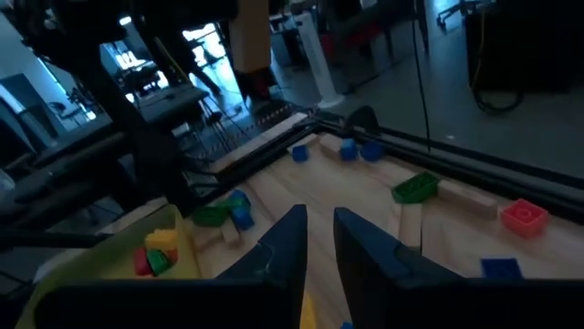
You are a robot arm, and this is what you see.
how far left-right is the small blue block at (499, 269) relative to the hand
Right 194 mm.
How far is the green brick at (418, 188) laterally from where the fingertips are?
Right 168 mm.
Please tell me how far I should go up or down in the tool frame to center on the small blue block at (499, 269).
Down 144 mm.
How far forward, along the gripper's axis, is the small blue block at (499, 269) from the tips of the jaws?
143 mm.
Where's the long wooden block at (454, 192) relative to the claw, left or right?
Right.
